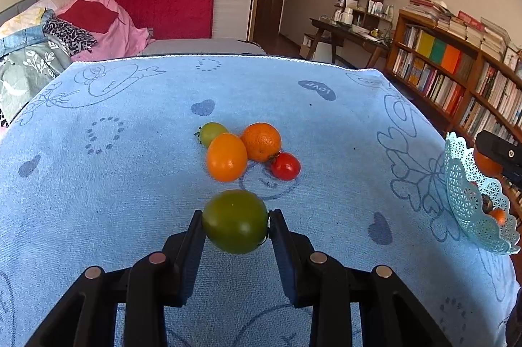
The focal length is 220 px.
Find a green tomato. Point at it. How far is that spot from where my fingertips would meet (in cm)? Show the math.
Where the fingertips would meet: pixel (237, 217), depth ≈ 13.1 cm
Green tomato: pixel (235, 220), depth ≈ 10.0 cm
Ahead = object depth - fingertip depth = 10.0 - 13.1 = -3.1 cm
Right of the fingertips ≈ -0.1 cm
Down from the fingertips ≈ -0.6 cm
Total distance = √(ahead² + right² + down²) = √((-3.1)² + (-0.1)² + (-0.6)²) = 3.2 cm
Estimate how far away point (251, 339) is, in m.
0.106
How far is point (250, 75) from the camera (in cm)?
37.2
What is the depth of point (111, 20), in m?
1.237
